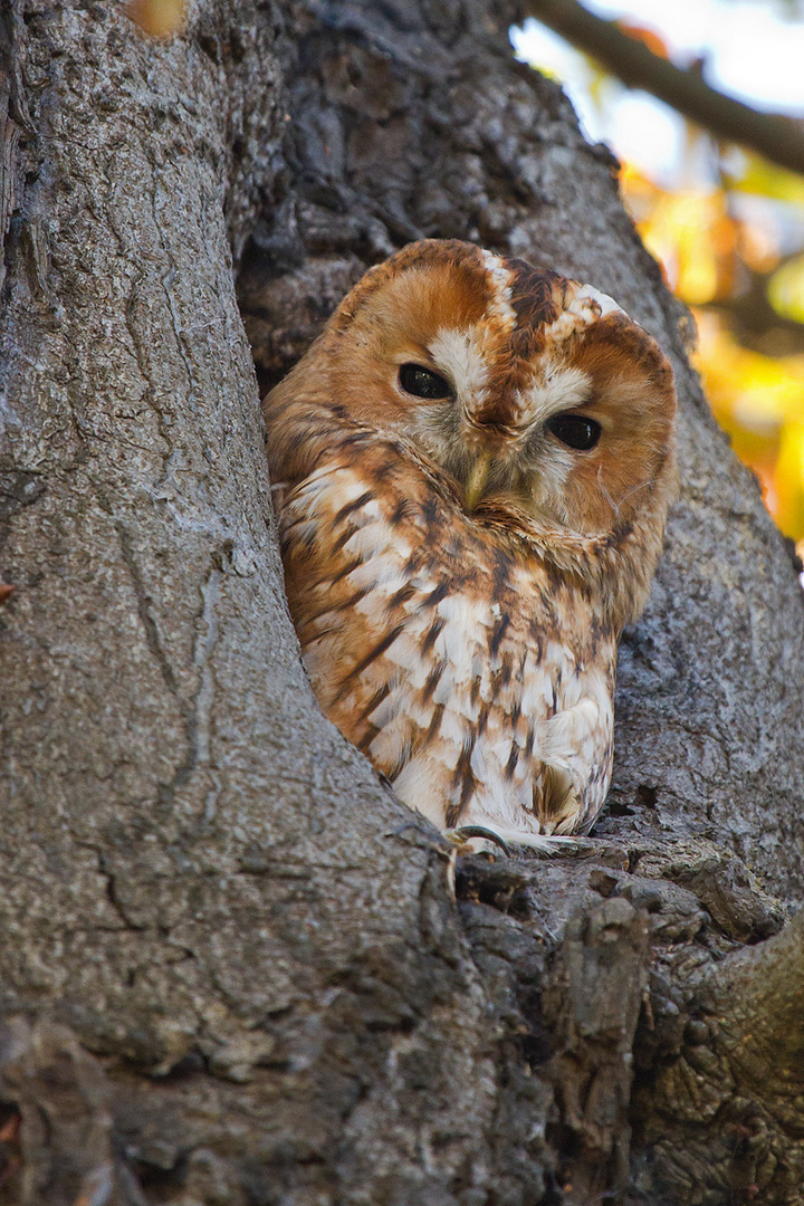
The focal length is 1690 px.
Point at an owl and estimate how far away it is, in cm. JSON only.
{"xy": [471, 529], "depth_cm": 74.4}
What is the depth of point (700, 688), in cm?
79.9
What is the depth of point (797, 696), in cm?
82.5
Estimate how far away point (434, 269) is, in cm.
75.9
